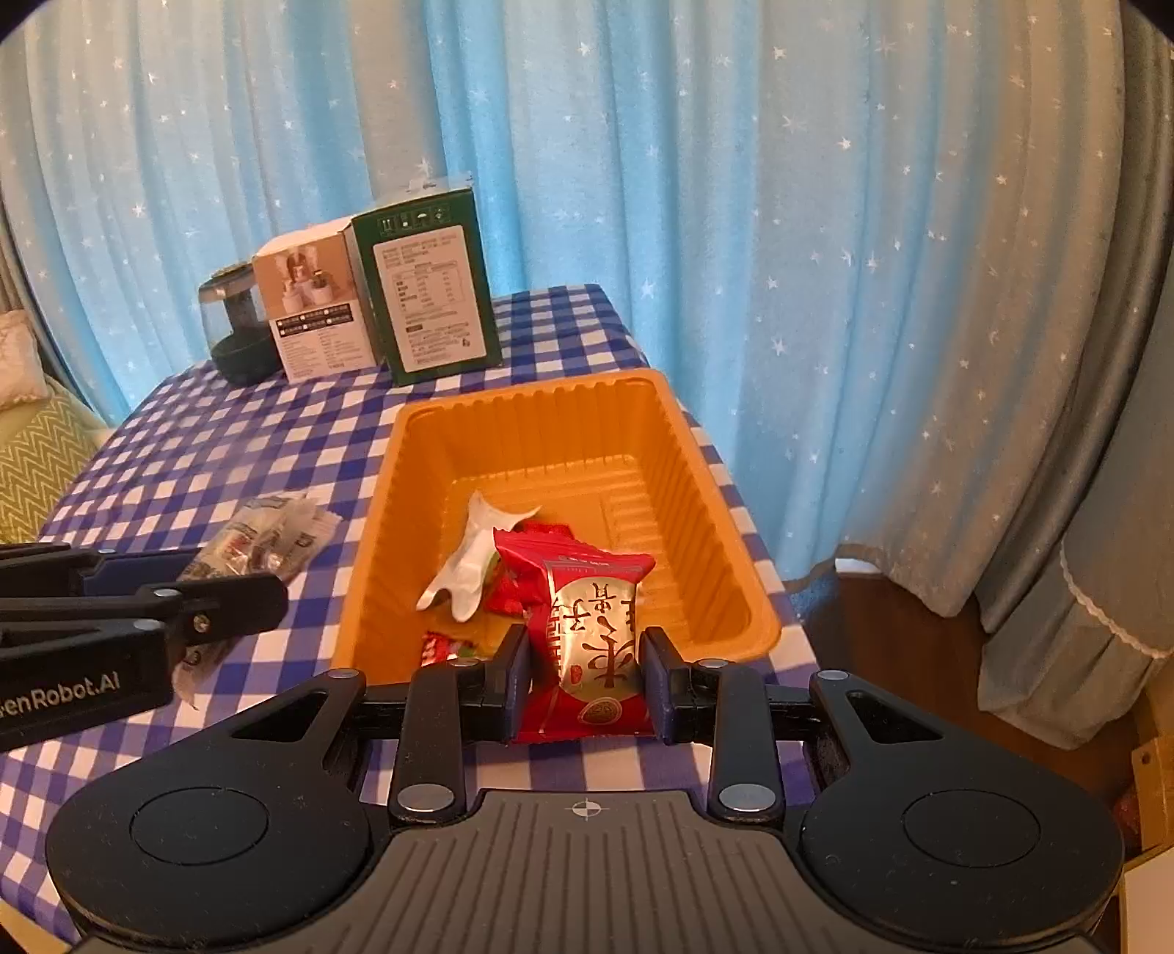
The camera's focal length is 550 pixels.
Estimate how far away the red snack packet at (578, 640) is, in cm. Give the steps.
Actual size ≈ 5.0 cm
Edge pixels: (574, 540), (582, 737)
Size in the image = √((582 - 574)² + (737 - 540)²) = 197 px
Distance = focal length × actual size / size in the image = 550 × 5.0 / 197 = 14.0 cm
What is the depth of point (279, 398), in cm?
61.0
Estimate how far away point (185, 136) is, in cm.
64.9
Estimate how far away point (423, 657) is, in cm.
29.9
